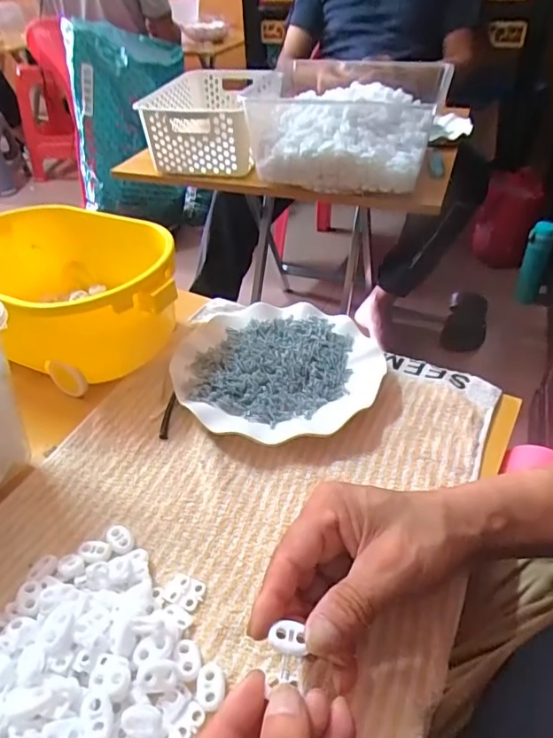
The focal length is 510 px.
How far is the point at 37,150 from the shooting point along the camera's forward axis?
7.768 ft

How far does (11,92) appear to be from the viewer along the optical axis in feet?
7.19

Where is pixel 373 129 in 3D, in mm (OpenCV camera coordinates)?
(151, -371, 795)

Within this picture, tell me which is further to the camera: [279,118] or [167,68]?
[167,68]

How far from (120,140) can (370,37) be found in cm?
77.1

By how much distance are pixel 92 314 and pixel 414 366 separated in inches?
11.46

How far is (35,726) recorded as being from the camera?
0.25 m

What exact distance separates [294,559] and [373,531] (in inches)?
1.76

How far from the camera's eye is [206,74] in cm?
104.2

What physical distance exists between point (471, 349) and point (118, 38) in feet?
4.11

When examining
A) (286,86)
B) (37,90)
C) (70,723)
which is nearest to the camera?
(70,723)

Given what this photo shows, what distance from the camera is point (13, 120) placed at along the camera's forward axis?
227.5 centimetres

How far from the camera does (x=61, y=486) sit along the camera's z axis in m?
0.39

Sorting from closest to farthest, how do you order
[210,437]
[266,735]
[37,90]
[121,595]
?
[266,735] < [121,595] < [210,437] < [37,90]

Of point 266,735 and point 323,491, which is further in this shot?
point 323,491

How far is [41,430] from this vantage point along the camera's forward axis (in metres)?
0.43

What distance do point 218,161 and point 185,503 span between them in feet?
2.20

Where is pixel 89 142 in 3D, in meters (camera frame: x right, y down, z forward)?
(-0.569, -0.688, 1.555)

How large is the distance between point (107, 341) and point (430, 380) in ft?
0.95

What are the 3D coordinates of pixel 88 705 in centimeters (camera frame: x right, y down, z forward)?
(-9.7, 17.4, 26.4)

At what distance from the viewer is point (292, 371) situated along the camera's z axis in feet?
1.52

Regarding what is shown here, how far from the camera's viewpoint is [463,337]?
133.5 cm

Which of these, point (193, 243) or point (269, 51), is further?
point (193, 243)
